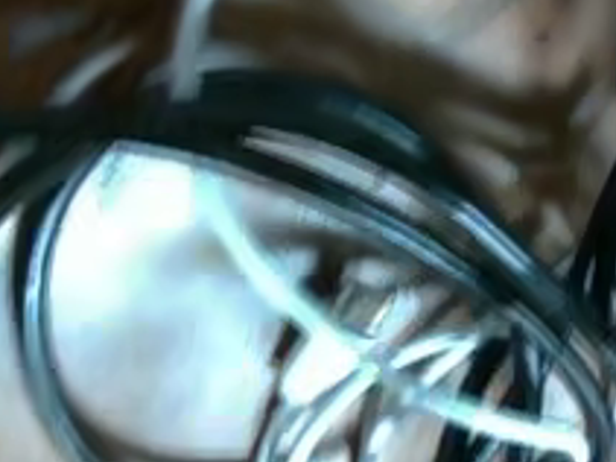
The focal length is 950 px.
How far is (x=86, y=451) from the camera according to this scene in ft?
0.493

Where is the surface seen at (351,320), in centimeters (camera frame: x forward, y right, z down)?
(15.3, 0.7, 1.4)

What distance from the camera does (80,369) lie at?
144 mm

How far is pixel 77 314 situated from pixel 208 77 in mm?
40

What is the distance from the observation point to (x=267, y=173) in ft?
0.416

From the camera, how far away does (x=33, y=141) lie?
0.125 m

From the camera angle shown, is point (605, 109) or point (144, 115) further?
point (605, 109)

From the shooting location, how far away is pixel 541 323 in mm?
139

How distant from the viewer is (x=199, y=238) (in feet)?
0.459

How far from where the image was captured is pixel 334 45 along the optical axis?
132 millimetres

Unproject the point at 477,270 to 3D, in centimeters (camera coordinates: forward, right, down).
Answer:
(13.5, 2.5, 0.6)

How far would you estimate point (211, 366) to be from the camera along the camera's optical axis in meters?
0.151

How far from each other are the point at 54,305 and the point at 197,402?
0.097 feet

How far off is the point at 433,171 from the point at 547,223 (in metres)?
0.032

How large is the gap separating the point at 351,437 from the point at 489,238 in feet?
0.175

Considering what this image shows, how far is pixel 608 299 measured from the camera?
0.145 meters

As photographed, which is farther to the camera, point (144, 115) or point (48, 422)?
point (48, 422)

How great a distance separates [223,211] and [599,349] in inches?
2.41

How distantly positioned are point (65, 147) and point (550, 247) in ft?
0.267

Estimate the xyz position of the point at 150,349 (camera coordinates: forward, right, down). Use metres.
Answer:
(0.147, -0.024, 0.018)
